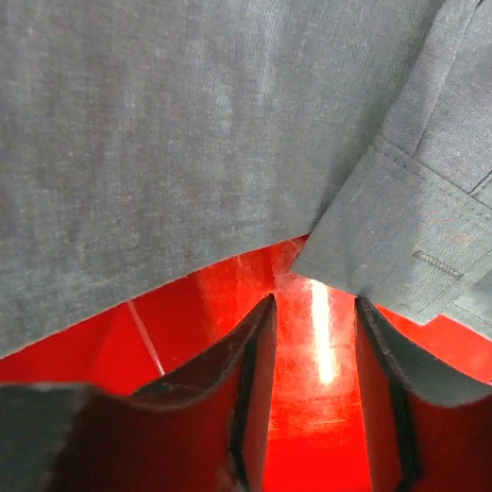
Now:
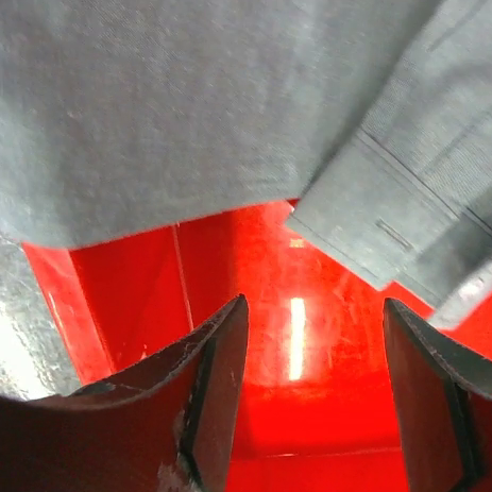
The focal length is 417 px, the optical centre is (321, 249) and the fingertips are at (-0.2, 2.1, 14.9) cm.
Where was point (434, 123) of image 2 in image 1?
[489, 116]
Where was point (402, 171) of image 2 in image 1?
[445, 187]
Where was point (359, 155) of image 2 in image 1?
[381, 172]
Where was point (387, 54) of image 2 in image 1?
[413, 21]
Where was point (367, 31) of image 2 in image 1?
out of view
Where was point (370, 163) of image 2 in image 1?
[397, 181]
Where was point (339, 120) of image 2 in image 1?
[351, 125]
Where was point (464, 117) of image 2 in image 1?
out of view
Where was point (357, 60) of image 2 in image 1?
[366, 35]
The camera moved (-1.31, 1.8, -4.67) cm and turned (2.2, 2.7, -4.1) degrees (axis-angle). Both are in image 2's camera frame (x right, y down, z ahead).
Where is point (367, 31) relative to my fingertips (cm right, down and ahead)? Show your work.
In image 1: out of view, so can't triangulate
Estimated depth ~ 14.7 cm
Right of the camera = (x - centre x) * depth / focal length = (367 - 321) * 14.7 / 417 = 1.6 cm
Down from the camera = (y - centre y) * depth / focal length = (31 - 249) * 14.7 / 417 = -7.7 cm
Offset = (right, down, depth) - fingertips = (1.6, -7.7, 14.7) - (-0.2, 2.1, 14.9) = (1.8, -9.8, -0.2) cm
Is that point where the fingertips would close? no
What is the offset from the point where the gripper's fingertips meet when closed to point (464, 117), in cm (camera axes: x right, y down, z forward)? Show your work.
In image 1: out of view, so can't triangulate
Estimated depth ~ 17.1 cm
Right of the camera = (x - centre x) * depth / focal length = (464 - 321) * 17.1 / 417 = 5.9 cm
Down from the camera = (y - centre y) * depth / focal length = (117 - 249) * 17.1 / 417 = -5.4 cm
Offset = (right, down, depth) - fingertips = (5.9, -5.4, 17.1) - (-0.2, 2.1, 14.9) = (6.1, -7.5, 2.2) cm
Is that point where the fingertips would close? no
